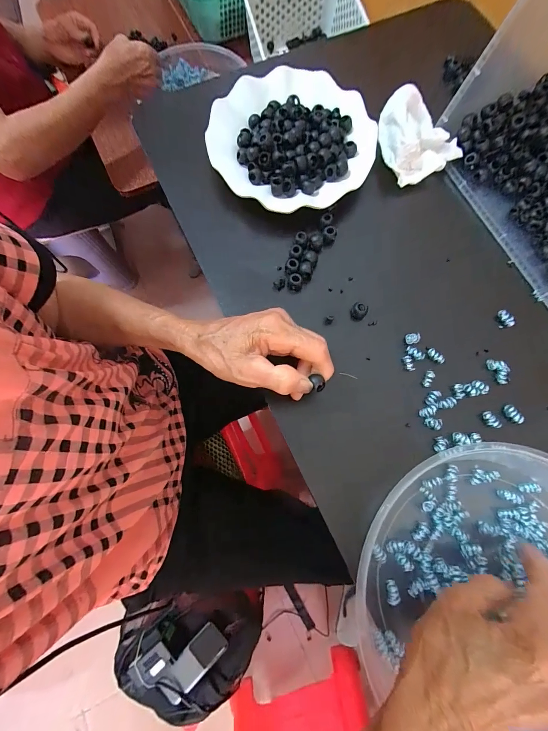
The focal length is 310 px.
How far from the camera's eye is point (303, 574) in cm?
47.9

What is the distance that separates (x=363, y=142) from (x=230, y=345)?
282mm

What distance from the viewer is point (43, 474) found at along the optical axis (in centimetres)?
19.3

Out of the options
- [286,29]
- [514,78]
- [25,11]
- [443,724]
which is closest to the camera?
[443,724]

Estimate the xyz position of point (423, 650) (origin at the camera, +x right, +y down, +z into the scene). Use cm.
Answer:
(9.5, 18.1, 19.5)

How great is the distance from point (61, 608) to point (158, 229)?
1.392 meters

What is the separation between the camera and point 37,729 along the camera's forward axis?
33.02 inches

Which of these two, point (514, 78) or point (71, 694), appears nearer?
point (514, 78)

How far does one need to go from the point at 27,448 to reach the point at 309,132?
384 millimetres

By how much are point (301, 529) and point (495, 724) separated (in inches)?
12.67

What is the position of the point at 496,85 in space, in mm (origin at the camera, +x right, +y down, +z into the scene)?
(223, -280, 308)

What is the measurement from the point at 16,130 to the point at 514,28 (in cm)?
68.9

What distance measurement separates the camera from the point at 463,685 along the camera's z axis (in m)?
0.180

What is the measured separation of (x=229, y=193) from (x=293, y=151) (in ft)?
0.263

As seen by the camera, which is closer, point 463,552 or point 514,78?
point 463,552

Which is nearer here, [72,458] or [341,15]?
[72,458]

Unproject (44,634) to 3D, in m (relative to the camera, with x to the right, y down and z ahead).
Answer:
(-0.153, 0.180, 0.206)

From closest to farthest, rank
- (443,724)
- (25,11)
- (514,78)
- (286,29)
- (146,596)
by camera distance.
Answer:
(443,724), (514,78), (146,596), (286,29), (25,11)

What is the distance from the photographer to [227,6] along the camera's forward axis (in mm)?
602

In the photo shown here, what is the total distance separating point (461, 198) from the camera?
1.132ft

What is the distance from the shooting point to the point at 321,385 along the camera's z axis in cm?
25.4

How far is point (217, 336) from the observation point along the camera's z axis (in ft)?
0.827

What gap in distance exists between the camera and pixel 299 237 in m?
0.325
